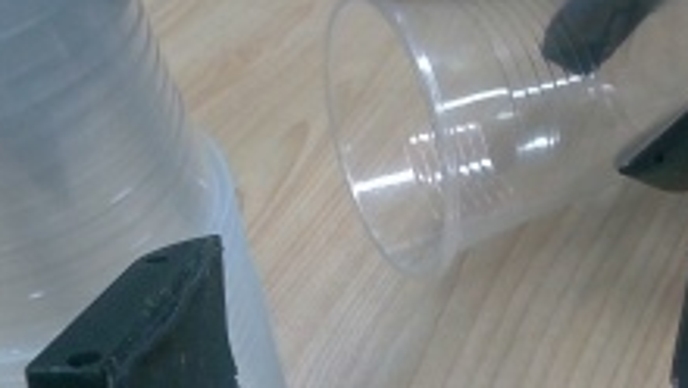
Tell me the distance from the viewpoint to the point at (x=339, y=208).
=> 26.9 cm
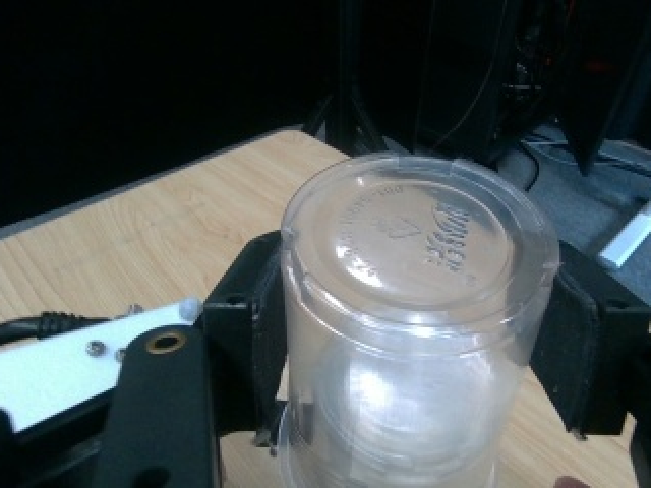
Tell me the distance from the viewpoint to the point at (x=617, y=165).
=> 169.5 cm
